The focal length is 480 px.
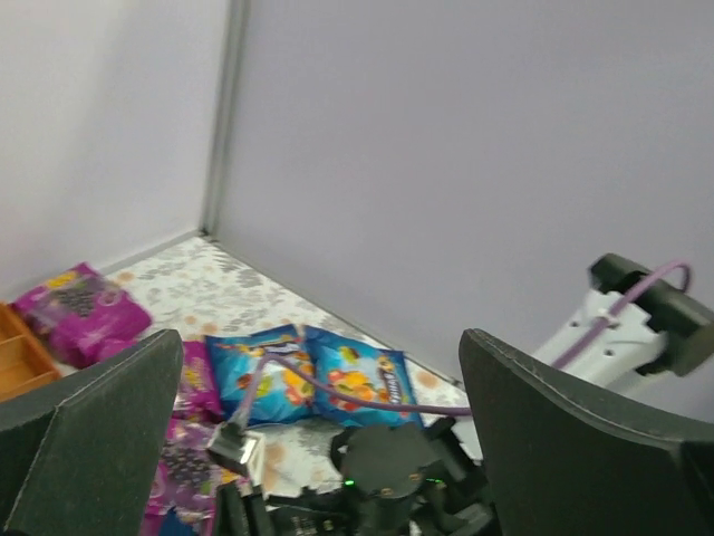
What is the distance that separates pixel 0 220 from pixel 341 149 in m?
0.56

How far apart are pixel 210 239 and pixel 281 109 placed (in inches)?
13.76

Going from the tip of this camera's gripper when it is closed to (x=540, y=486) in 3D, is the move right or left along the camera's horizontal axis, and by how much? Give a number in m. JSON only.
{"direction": "right", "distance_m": 0.047}

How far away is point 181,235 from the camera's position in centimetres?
103.7

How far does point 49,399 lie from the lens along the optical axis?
0.08 m

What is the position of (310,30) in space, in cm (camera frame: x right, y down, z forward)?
(-8.2, -41.4, 83.5)

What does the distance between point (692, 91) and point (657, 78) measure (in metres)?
0.04

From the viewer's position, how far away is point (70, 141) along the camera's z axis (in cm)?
71.2

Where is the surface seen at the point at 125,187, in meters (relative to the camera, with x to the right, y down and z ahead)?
(-0.421, -0.147, 0.845)

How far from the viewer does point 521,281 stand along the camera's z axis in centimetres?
82.7

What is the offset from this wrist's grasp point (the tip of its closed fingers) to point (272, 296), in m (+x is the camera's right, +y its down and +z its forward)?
(-0.158, 0.036, 0.798)

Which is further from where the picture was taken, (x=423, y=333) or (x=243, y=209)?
(x=243, y=209)

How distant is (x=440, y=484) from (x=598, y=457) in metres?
0.33

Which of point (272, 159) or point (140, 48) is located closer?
point (140, 48)

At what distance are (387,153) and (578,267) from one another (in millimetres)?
366

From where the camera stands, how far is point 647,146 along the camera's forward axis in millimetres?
674

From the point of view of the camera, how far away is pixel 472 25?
717mm

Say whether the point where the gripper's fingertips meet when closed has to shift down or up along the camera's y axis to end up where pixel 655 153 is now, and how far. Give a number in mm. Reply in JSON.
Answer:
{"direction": "up", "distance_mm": 176}

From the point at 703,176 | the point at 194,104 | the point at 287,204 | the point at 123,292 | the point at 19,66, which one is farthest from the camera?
the point at 287,204

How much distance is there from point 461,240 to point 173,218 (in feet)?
1.95

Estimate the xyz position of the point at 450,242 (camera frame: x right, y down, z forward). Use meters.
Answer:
(0.163, -0.044, 0.860)

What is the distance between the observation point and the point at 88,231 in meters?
0.82

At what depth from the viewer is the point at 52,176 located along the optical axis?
710mm

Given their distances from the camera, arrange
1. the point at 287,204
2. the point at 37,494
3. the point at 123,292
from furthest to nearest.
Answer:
the point at 287,204 → the point at 123,292 → the point at 37,494

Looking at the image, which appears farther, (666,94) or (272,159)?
(272,159)

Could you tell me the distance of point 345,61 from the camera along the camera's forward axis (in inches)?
32.59

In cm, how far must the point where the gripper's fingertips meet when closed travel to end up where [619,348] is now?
33.5
